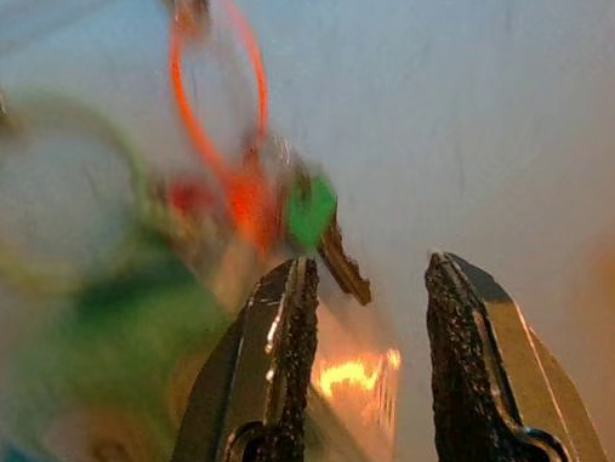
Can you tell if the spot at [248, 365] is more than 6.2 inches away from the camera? nope
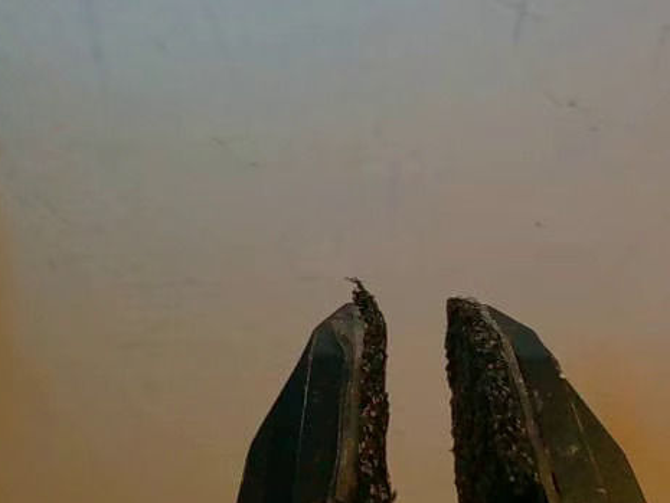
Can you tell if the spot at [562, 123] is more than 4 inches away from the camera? yep
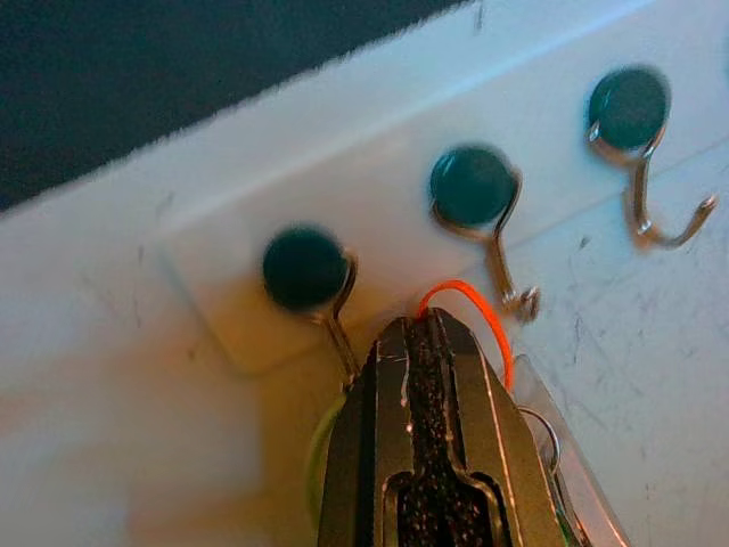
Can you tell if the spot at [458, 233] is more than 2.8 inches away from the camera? yep
